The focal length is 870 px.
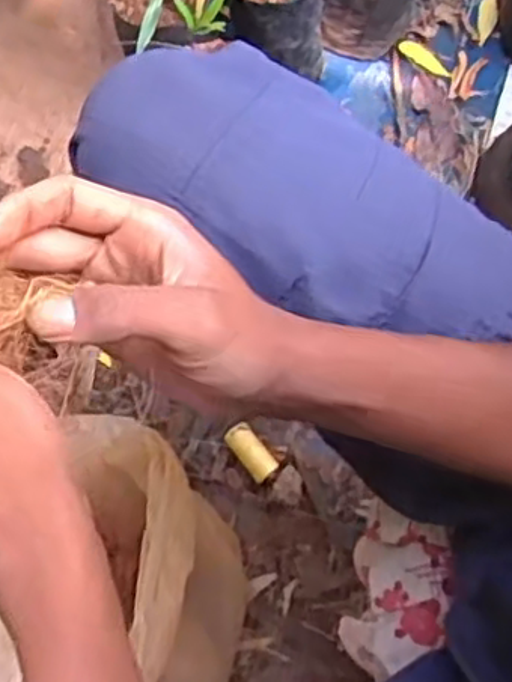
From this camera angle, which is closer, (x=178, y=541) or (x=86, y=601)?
(x=86, y=601)

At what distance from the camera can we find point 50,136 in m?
0.874

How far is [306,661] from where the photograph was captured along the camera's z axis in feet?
2.612

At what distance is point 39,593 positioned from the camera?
0.972 feet

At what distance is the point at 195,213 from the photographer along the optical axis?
388 mm

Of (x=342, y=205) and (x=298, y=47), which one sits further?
(x=298, y=47)

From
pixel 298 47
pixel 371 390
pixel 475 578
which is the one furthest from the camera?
pixel 298 47

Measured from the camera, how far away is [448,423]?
15.58 inches

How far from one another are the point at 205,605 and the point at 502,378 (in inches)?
13.95

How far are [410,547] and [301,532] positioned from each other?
20.0 cm

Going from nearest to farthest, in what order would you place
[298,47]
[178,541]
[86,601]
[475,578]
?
[86,601], [475,578], [178,541], [298,47]

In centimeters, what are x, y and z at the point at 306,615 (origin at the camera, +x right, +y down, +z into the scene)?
(4.2, 22.9, 80.4)

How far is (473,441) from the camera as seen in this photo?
0.400 meters

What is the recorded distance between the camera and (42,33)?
2.758 ft

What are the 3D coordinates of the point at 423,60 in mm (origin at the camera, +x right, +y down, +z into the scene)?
(181, -300, 907)

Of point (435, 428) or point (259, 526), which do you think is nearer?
point (435, 428)

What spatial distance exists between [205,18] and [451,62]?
1.223 feet

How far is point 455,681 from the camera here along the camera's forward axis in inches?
20.61

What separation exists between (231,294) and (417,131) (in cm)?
61.0

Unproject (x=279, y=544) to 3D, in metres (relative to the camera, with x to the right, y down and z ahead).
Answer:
(0.020, 0.178, 0.832)

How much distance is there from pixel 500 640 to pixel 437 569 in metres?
0.124

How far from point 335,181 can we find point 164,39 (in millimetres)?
397

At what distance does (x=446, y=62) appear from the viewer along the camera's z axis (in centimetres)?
91.1
